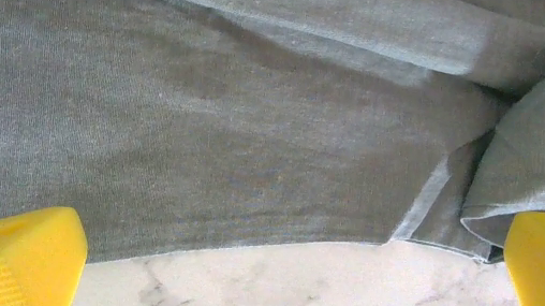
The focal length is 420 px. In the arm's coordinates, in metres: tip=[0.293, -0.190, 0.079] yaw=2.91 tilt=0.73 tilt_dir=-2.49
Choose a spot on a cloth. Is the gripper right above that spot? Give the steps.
Cloth: at (219, 45)
Spot straight below the gripper: (203, 186)
Offset right in the picture ≈ 0.005 m
Offset up in the picture ≈ 0.053 m
Picture right, in the arm's axes = (cos(yaw), sin(yaw)) = (cos(2.91), sin(2.91)) = (-0.973, 0.230)
Picture up, in the arm's axes = (-sin(yaw), cos(yaw)) = (-0.230, -0.973)
Move = offset right × picture right + offset up × picture up = 0.005 × (-0.973, 0.230) + 0.053 × (-0.230, -0.973) = (-0.017, -0.050) m
Target = tip + move = (0.293, -0.190) + (-0.017, -0.050) = (0.276, -0.240) m
Distance to move = √((-0.017)² + (-0.050)²) = 0.053 m
Lined up (within 0.02 m)? 0.053 ≥ 0.02, so no
